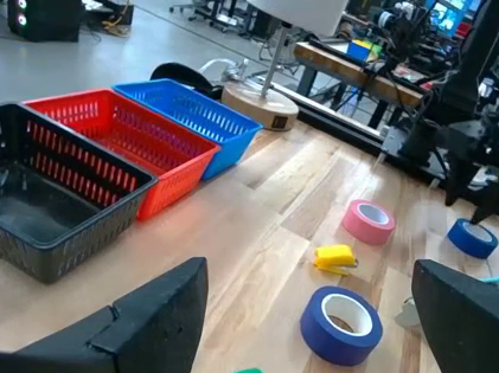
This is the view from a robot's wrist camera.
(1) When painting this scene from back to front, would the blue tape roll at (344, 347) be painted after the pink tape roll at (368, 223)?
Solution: Yes.
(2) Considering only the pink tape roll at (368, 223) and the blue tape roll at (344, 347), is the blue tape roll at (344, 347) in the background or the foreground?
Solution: The foreground.
